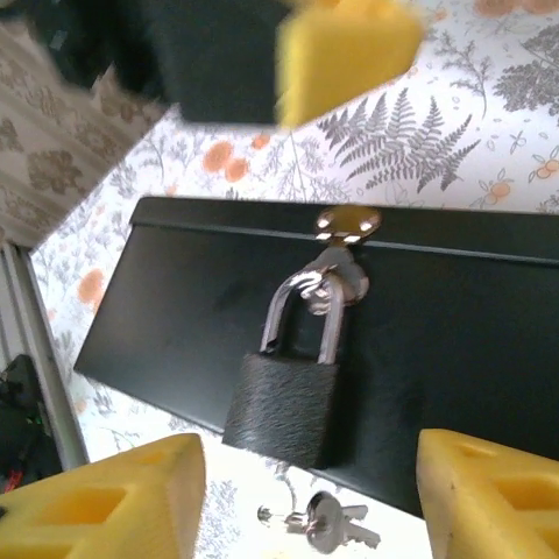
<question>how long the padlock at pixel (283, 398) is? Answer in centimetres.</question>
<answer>Somewhere around 5.6cm.</answer>
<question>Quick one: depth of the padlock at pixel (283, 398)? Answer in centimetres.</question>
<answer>About 13.0cm from the camera.</answer>
